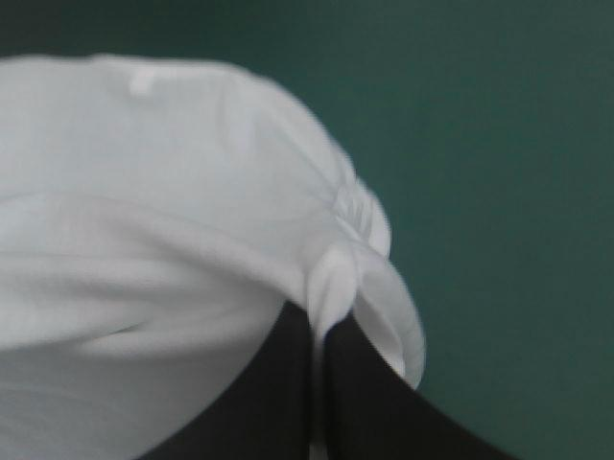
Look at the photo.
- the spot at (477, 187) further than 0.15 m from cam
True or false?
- True
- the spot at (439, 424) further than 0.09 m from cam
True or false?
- False
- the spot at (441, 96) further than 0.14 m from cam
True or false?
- True
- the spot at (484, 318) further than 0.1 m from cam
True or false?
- True
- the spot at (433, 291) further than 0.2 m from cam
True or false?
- True
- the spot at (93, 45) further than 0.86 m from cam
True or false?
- False
